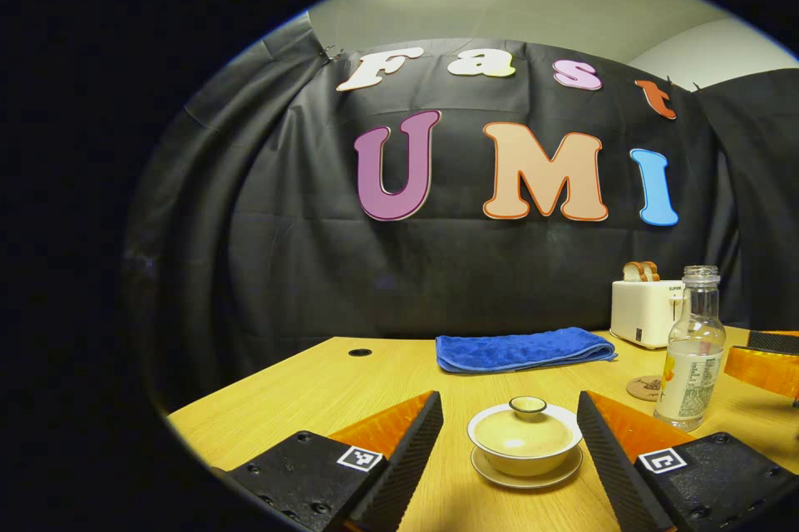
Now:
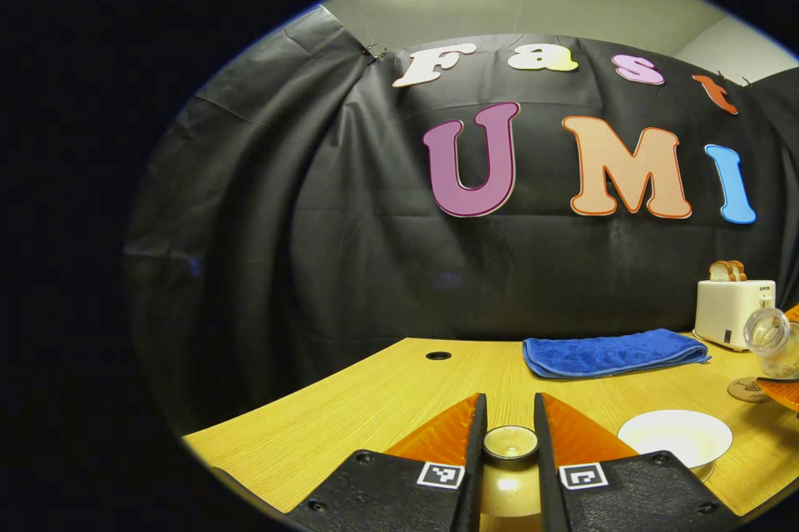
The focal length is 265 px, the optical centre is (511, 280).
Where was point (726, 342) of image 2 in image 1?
[638, 341]
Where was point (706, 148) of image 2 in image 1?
[631, 152]
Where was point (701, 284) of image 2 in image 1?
[615, 284]
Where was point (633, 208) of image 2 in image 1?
[546, 211]
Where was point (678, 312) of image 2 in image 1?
[596, 312]
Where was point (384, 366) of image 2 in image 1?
[310, 363]
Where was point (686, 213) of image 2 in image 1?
[602, 215]
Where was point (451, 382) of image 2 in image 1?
[365, 376]
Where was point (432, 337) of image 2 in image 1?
[357, 336]
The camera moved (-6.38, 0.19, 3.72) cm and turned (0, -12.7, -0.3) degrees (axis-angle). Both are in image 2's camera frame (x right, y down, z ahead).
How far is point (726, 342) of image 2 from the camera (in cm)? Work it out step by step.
Match in image 1: (638, 341)
Lens distortion: too large to triangulate
Depth ≈ 40.8 cm
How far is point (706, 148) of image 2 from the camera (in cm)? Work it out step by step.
Match in image 1: (631, 152)
Lens distortion: too large to triangulate
Depth ≈ 52.1 cm
